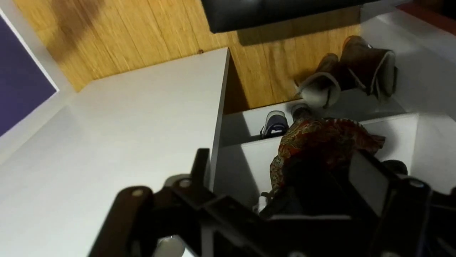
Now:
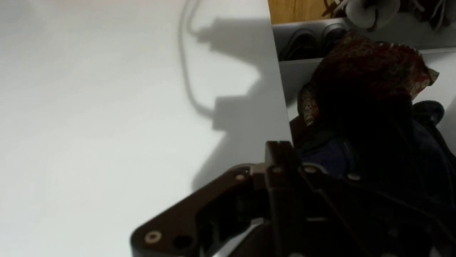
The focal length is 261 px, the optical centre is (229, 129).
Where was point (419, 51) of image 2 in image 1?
[360, 123]
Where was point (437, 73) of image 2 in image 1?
[383, 138]
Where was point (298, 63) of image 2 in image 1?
[264, 142]
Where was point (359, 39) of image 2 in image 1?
[310, 118]
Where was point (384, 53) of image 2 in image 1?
[329, 127]
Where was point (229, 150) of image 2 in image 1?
hidden
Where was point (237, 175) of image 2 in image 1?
on the gripper
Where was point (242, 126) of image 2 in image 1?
hidden
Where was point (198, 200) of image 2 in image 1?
on the gripper
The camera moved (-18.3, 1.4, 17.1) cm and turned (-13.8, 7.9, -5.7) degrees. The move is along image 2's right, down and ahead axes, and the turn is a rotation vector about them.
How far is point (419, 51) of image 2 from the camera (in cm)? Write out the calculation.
Same point in image 1: (360, 123)
Lens distortion: small
Corrected for the turn = (360, 123) rotated by (13.8, -7.9, 5.7) degrees = (324, 72)
Shift in x = 324 - 419 = -95 px
Pixels from centre = 324 - 229 = 95 px
Depth = (focal length * move right - pixels from centre * move ahead) / shift = (261 * (-18.3) - 95 * 17.1) / (-95) = (-4776.3 - 1624.5) / (-95) = -6400.8 / (-95) = 67.4 cm
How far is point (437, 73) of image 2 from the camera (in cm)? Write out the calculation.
Same point in image 1: (383, 138)
Lens distortion: small
Corrected for the turn = (383, 138) rotated by (13.8, -7.9, 5.7) degrees = (341, 89)
Shift in x = 341 - 437 = -96 px
Pixels from centre = 341 - 229 = 112 px
Depth = (focal length * move right - pixels from centre * move ahead) / shift = (261 * (-18.3) - 112 * 17.1) / (-96) = (-4776.3 - 1915.2) / (-96) = -6691.5 / (-96) = 69.7 cm
